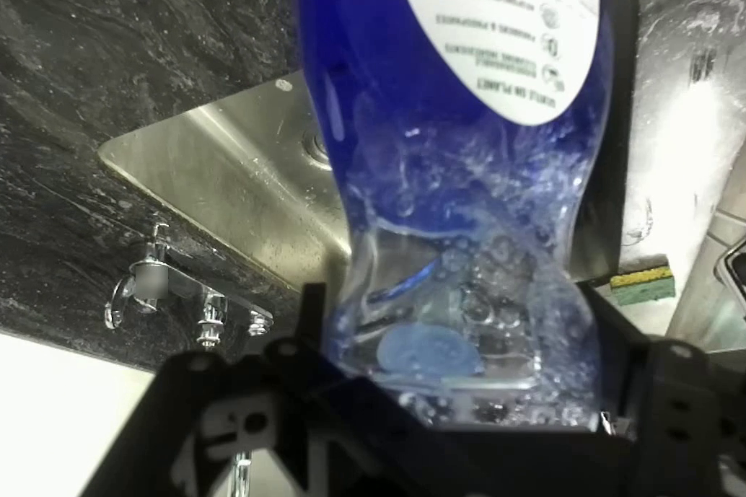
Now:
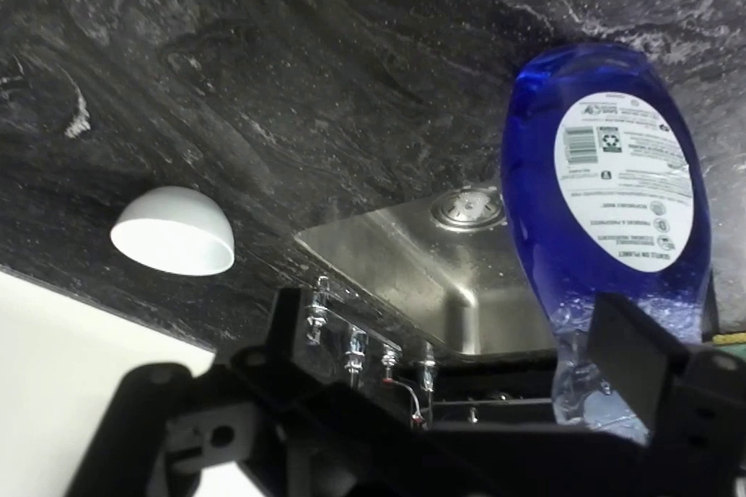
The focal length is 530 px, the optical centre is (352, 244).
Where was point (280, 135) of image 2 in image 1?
out of view
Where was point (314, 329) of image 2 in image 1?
[148, 292]
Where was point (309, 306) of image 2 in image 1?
[141, 261]
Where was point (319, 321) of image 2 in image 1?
[154, 281]
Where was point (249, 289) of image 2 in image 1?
[53, 242]
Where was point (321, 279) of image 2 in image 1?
[158, 226]
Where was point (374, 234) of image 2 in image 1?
[230, 170]
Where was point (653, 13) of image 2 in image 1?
out of view
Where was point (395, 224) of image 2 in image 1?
[259, 161]
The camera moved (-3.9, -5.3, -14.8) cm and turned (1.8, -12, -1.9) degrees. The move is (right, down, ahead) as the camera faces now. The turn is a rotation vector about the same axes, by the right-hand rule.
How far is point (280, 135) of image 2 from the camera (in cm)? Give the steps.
Match in image 1: out of view, so can't triangulate
Depth ≈ 43.0 cm
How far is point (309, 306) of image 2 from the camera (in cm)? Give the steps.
Match in image 1: (141, 261)
Lens distortion: small
Without the rotation = (141, 261) rotated by (-1.8, 12, 1.9) degrees = (260, 271)
Parallax in x = 260 - 309 = -49 px
Pixels from centre = 260 - 352 = -92 px
Depth = (focal length · move right - pixels from centre · move ahead) / parallax = (530 · (-3.9) - (-92) · (-14.8)) / (-49) = (-2067 - 1361.6) / (-49) = -3428.6 / (-49) = 70.0 cm
